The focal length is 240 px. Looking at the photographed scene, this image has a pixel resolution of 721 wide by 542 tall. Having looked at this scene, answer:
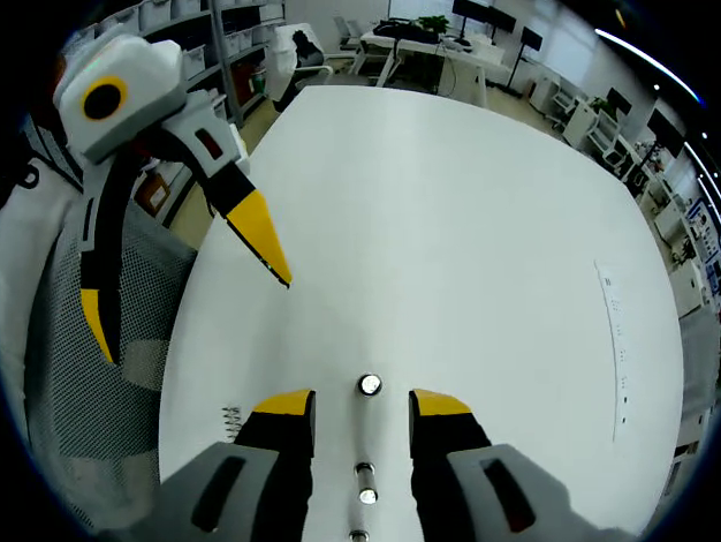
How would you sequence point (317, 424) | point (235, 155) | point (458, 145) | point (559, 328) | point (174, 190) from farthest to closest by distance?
point (174, 190) > point (458, 145) > point (559, 328) > point (317, 424) > point (235, 155)

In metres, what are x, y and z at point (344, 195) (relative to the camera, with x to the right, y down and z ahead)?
(-0.019, -0.092, 0.285)

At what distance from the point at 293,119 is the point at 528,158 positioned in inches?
18.65

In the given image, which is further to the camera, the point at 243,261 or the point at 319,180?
the point at 319,180

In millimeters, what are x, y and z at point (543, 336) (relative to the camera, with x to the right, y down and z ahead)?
(202, 70, 206)

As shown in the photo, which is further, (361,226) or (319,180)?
(319,180)

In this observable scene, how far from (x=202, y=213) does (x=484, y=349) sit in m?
1.59

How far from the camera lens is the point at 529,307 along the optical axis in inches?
8.76

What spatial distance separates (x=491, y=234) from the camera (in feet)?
0.87

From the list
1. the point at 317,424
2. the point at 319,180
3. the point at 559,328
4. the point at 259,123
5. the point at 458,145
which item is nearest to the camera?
the point at 317,424

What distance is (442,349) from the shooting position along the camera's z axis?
0.20 m

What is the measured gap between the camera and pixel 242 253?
0.24m

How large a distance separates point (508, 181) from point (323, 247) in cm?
31.2

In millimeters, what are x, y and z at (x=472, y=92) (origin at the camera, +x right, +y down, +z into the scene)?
(1172, -1896, 1848)

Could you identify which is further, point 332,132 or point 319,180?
point 332,132

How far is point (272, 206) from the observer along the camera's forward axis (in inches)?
10.84

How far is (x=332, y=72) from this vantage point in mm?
1115

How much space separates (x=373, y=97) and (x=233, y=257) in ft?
1.50

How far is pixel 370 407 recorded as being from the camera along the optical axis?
0.18m

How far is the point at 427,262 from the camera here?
0.24 metres

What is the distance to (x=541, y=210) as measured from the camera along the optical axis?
0.30 metres

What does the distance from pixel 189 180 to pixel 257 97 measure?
1260mm

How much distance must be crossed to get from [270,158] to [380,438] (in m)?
0.38
